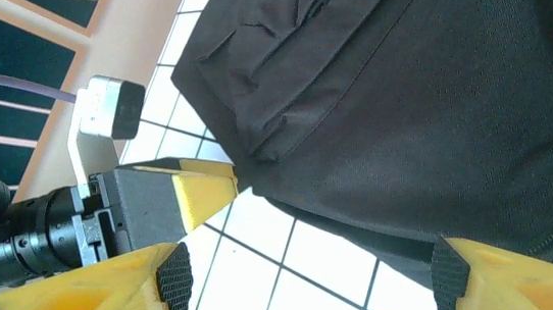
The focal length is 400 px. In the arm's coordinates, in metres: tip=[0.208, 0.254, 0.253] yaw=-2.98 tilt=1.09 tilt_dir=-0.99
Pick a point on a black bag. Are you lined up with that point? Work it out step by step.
Black bag: at (402, 63)
Where the gripper would land if it went straight down: (498, 290)
Gap right in the picture ≈ -0.028 m
Gap up in the picture ≈ 0.140 m
Picture right, in the arm's axes = (cos(yaw), sin(yaw)) = (cos(-2.98), sin(-2.98)) = (-0.987, -0.161)
Picture up, in the arm's axes = (-sin(yaw), cos(yaw)) = (0.161, -0.987)
Move = gap right * picture right + gap up * picture up = -0.028 * (-0.987, -0.161) + 0.140 * (0.161, -0.987) = (0.050, -0.134) m
New position = tip + move = (0.208, 0.254) + (0.050, -0.134) = (0.258, 0.120) m
Length of the move = sqrt(0.050^2 + (-0.134)^2) = 0.143 m
Lined up (within 0.02 m)? 0.143 >= 0.02, so no
